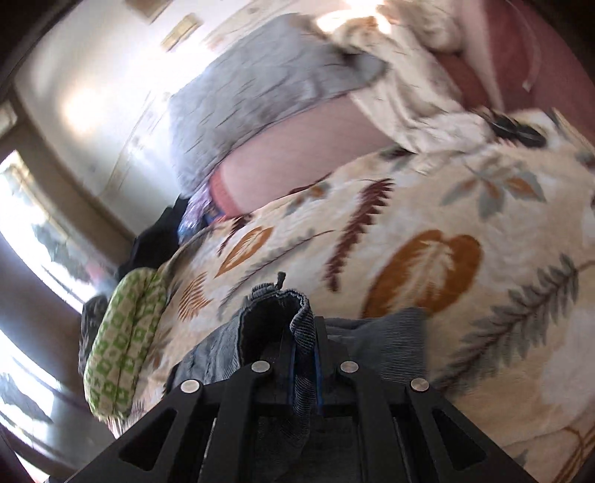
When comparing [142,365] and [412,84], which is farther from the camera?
[142,365]

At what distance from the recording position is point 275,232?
479 millimetres

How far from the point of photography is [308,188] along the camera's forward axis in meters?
0.52

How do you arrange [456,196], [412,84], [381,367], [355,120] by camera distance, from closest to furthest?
[381,367], [456,196], [412,84], [355,120]

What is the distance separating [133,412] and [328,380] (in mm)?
597

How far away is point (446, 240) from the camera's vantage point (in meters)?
0.23

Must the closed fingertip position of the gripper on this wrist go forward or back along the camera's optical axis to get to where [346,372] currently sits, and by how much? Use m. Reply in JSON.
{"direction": "back", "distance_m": 0.055}

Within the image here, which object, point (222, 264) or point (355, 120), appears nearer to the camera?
point (355, 120)

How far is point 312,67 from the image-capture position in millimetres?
335

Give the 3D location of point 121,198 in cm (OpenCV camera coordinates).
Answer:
(-108.6, -38.4, 103.2)

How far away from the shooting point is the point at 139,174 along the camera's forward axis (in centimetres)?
90.3

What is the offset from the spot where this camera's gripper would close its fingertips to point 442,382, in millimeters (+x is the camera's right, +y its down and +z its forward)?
(120, 67, 18)

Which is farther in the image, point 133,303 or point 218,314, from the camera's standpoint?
point 133,303

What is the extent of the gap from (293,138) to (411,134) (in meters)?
0.27

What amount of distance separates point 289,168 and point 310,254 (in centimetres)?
26.7

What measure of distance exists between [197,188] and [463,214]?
0.70 metres

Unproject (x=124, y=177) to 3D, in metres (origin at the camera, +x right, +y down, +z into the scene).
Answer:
(-0.969, -0.465, 0.916)

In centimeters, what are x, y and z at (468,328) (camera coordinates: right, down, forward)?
(15.3, 6.1, 16.0)

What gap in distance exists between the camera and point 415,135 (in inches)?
12.85

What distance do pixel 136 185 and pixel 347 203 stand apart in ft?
3.85

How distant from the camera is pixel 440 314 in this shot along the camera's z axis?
18.7cm

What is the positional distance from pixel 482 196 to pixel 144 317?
0.80m

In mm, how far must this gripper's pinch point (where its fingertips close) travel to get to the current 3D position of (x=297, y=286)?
204

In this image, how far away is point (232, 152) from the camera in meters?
0.55

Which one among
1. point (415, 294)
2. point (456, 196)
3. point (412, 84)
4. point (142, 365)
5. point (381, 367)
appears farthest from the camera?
point (142, 365)

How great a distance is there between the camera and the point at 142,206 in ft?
3.49

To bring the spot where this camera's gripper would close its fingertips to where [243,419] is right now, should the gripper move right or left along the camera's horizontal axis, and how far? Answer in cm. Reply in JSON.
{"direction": "left", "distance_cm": 1.7}
